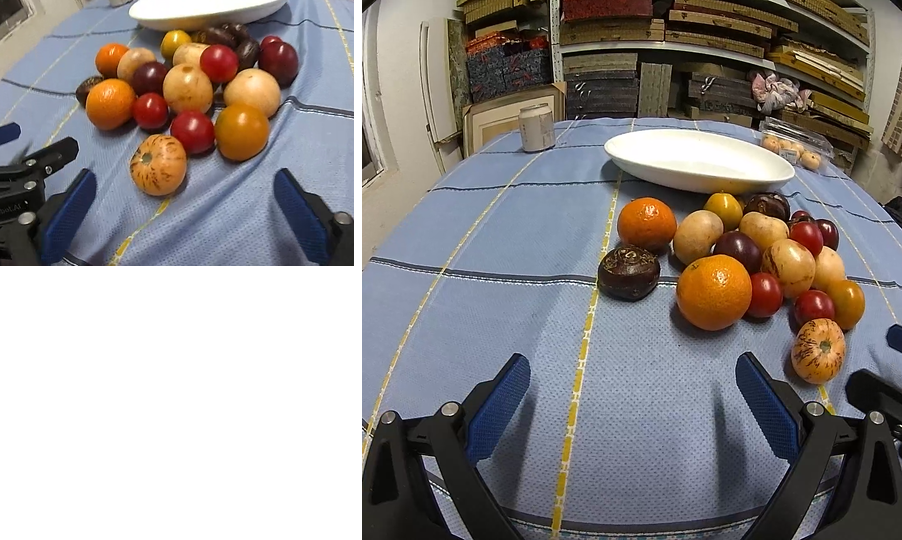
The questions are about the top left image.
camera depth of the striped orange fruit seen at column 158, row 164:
136 millimetres
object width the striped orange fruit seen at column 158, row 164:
37 millimetres
